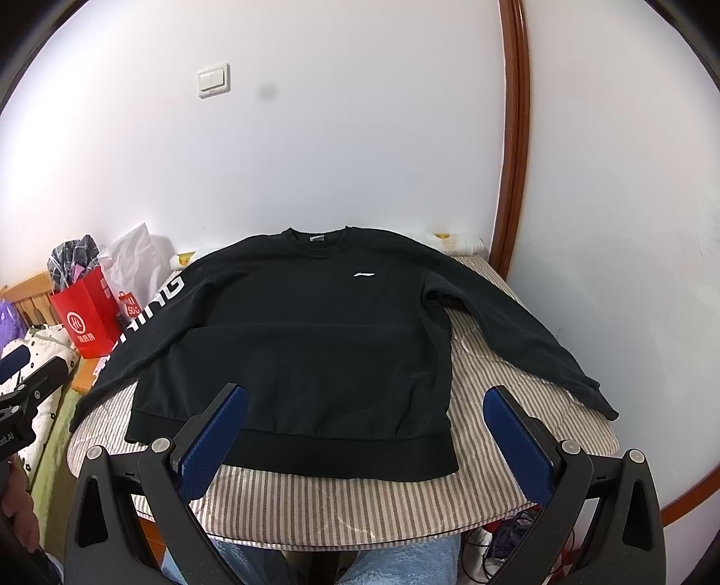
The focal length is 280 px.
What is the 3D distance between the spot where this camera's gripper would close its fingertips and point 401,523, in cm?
22.1

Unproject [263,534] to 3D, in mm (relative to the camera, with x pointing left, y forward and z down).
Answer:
(106, 203, 240)

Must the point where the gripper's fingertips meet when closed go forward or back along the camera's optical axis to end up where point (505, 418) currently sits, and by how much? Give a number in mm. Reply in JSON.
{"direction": "back", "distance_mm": 40}

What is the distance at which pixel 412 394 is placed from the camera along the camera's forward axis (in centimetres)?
35.8

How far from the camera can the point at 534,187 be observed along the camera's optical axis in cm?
62.6

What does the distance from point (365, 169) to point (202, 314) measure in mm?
556

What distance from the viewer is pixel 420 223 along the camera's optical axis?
814 mm

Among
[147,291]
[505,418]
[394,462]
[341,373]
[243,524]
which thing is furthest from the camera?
[147,291]

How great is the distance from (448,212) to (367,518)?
80.9 cm

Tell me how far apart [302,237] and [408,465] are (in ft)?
2.021

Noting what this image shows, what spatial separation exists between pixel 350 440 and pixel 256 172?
2.240 ft

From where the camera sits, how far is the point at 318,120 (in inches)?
23.76

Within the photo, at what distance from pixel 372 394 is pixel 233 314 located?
12.08 inches

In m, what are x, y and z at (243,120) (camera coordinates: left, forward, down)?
(0.317, 0.553, -0.484)

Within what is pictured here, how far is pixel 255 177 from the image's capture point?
2.149 ft

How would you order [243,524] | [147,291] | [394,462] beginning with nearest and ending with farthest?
[243,524]
[394,462]
[147,291]

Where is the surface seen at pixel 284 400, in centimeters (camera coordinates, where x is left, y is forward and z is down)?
(10.7, 34.6, 12.5)

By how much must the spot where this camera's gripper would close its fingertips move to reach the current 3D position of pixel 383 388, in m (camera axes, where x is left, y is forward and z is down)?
(-0.025, 0.239, 0.076)

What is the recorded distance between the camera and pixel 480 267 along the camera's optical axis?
0.682 metres

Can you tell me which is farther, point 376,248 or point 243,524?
point 376,248

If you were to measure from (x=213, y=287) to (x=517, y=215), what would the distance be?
845 mm

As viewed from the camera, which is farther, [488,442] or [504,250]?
[504,250]

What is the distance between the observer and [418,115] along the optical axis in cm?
62.2

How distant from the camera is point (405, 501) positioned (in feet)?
0.815

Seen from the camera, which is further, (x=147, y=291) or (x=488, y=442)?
(x=147, y=291)

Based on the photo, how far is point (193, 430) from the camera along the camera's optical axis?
7.1 centimetres

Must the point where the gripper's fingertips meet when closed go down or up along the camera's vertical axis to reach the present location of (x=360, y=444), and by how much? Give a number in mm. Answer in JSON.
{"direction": "down", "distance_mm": 129}
